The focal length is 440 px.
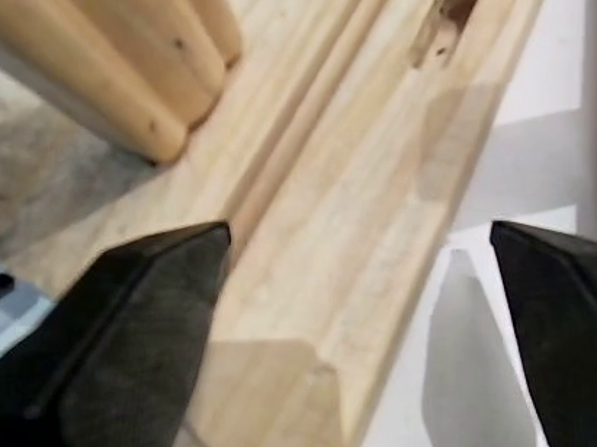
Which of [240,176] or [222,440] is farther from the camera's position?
[240,176]

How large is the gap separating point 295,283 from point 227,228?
0.062 feet

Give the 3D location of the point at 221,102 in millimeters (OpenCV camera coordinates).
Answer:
(-20, -32, 117)

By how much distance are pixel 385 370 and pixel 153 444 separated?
0.04 m

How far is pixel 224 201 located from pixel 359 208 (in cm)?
3.3

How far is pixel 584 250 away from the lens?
6.7 centimetres

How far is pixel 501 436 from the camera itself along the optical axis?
9.3cm

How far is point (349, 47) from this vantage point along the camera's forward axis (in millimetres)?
120

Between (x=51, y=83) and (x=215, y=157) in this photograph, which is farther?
(x=215, y=157)

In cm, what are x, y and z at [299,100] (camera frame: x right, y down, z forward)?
(0.1, -3.2, 11.5)

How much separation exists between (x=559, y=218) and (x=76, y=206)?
0.12 metres

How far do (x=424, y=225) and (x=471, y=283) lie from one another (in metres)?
0.02

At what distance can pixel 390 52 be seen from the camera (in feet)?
0.38

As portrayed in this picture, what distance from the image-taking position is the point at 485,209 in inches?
4.51

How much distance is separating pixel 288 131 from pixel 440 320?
6.1 centimetres

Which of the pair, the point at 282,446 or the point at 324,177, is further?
the point at 324,177

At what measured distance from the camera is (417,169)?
0.331 feet

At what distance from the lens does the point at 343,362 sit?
87 mm

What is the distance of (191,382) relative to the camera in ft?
0.27

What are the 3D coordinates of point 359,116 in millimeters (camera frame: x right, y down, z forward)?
(15, -27, 110)

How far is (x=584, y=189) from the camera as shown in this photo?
0.360ft
